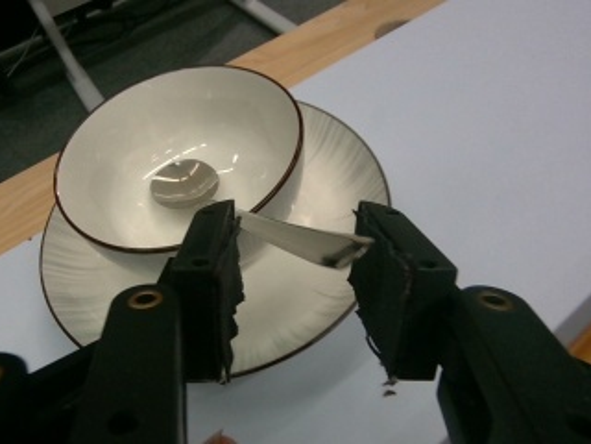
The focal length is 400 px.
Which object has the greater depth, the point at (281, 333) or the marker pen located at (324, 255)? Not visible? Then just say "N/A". N/A
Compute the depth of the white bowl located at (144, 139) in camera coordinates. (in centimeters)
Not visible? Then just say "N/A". Around 21.2 cm.
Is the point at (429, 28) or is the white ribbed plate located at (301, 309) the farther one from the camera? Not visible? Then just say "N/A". The point at (429, 28), I'd say.
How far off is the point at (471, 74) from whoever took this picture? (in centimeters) That's 30.4 cm.
